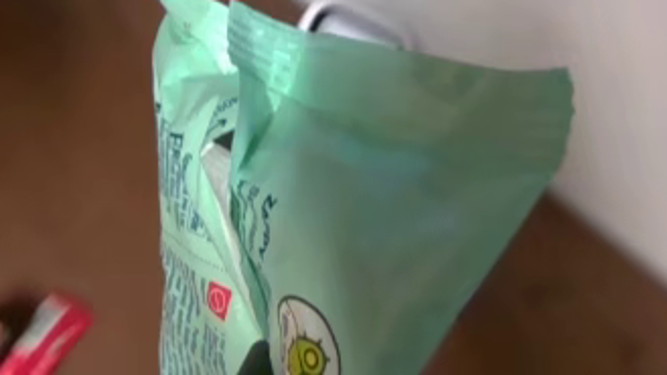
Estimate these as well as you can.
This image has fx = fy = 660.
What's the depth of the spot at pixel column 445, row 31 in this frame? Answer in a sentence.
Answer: The camera is separated from the spot at pixel column 445, row 31 by 0.52 m.
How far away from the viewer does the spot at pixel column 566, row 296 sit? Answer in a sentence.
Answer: Measured from the camera, the spot at pixel column 566, row 296 is 0.57 m away.
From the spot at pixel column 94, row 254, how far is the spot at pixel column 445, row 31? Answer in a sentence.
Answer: A straight line from the spot at pixel column 94, row 254 to the spot at pixel column 445, row 31 would be 0.32 m long.
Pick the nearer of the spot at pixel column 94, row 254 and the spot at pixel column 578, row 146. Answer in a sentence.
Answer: Of the spot at pixel column 94, row 254 and the spot at pixel column 578, row 146, nearest the camera position is the spot at pixel column 94, row 254.
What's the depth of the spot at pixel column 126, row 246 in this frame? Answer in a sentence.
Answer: The spot at pixel column 126, row 246 sits 0.47 m from the camera.
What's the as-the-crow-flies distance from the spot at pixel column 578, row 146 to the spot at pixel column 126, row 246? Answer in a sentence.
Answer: The real-world distance between the spot at pixel column 578, row 146 and the spot at pixel column 126, row 246 is approximately 0.36 m.
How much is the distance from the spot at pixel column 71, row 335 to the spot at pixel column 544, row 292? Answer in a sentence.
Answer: The Euclidean distance from the spot at pixel column 71, row 335 to the spot at pixel column 544, row 292 measures 0.37 m.
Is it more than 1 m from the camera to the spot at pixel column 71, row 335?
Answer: Nope
